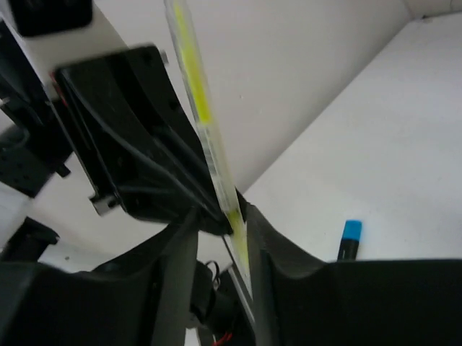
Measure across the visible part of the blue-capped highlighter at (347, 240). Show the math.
Actual size ≈ 2.5 cm
Endpoints: (341, 239), (358, 243)
Size in pixels = √((358 − 341)² + (243 − 239)²) = 17 px
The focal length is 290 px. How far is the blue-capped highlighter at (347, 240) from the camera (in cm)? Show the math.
Distance from the camera = focal length × actual size ÷ size in pixels = 290 × 2.5 ÷ 17 = 42.6 cm
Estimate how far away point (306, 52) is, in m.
0.69
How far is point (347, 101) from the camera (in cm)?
66.6
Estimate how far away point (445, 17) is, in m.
0.60
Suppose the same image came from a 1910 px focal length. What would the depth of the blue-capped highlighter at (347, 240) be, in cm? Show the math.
Distance from the camera = focal length × actual size ÷ size in pixels = 1910 × 2.5 ÷ 17 = 280.9 cm
